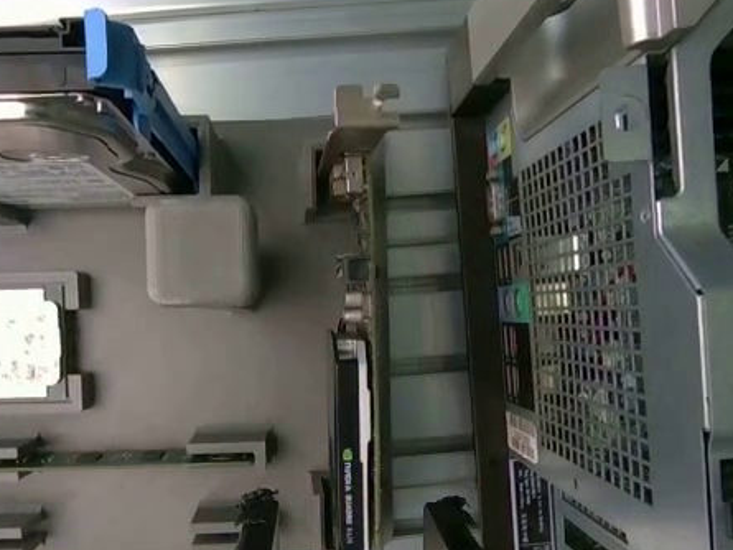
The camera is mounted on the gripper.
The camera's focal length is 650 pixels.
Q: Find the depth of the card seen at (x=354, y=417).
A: It's about 23.3 centimetres away.
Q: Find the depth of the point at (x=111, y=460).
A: It's about 28.2 centimetres away.
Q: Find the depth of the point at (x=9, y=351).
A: It's about 28.0 centimetres away.
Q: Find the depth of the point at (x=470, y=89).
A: It's about 27.9 centimetres away.
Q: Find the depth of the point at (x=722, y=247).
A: It's about 16.8 centimetres away.
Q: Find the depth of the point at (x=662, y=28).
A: It's about 16.6 centimetres away.
